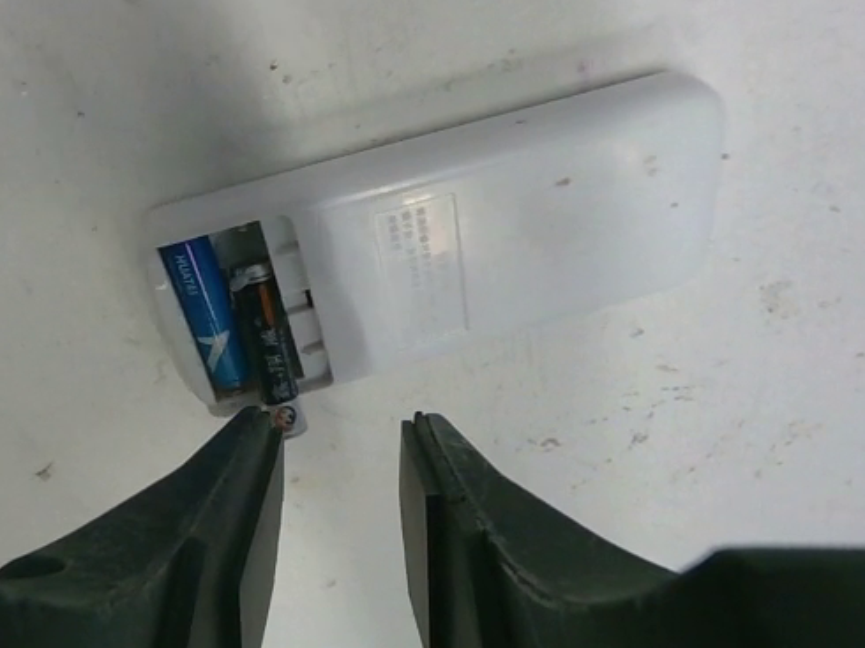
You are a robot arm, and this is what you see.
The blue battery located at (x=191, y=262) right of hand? no
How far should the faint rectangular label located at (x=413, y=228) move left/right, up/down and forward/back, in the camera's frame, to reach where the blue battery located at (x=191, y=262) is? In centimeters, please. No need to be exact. left: 5, down: 1 and back: 0
